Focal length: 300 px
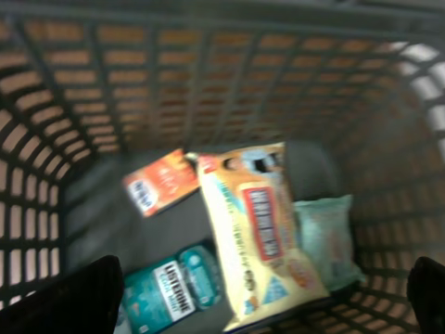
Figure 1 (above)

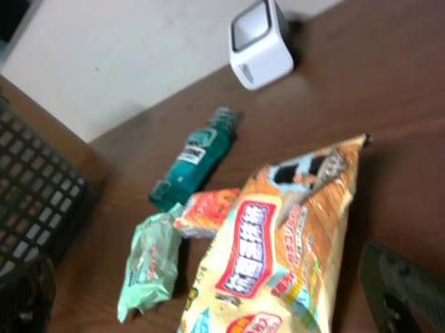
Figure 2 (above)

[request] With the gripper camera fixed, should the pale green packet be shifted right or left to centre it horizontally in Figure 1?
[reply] Left.
